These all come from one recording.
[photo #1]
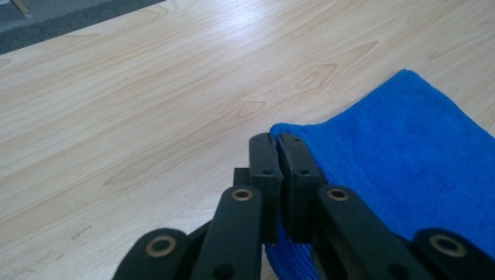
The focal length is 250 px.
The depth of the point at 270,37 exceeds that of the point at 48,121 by 0.07 m.
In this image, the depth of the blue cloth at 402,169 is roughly 0.23 m.
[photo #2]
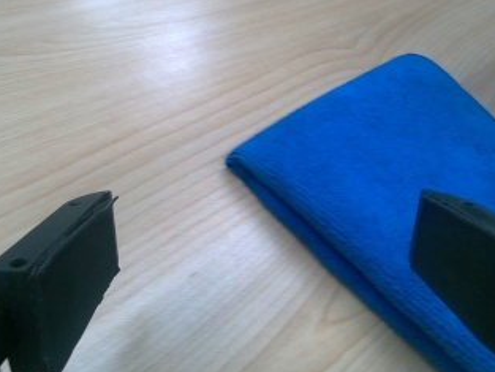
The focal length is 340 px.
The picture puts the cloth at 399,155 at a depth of 0.18 m.
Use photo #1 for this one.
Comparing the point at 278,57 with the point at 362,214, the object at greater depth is the point at 278,57.
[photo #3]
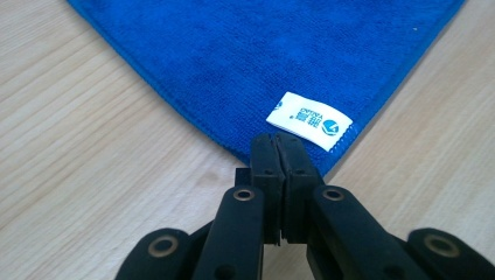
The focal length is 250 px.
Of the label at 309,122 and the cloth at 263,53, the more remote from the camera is the cloth.
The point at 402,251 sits 0.05 m from the camera.
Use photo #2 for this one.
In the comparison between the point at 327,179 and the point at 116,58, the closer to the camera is the point at 327,179.
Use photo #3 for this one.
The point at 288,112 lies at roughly 0.12 m from the camera.
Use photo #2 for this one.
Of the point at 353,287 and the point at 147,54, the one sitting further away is the point at 147,54.
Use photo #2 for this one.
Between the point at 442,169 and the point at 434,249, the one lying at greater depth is the point at 442,169.
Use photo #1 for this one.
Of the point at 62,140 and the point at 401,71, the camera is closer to the point at 62,140.
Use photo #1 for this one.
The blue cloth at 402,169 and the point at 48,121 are 0.32 m apart.
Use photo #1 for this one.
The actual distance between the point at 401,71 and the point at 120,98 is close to 0.30 m.
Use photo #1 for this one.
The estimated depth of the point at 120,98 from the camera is 0.24 m.
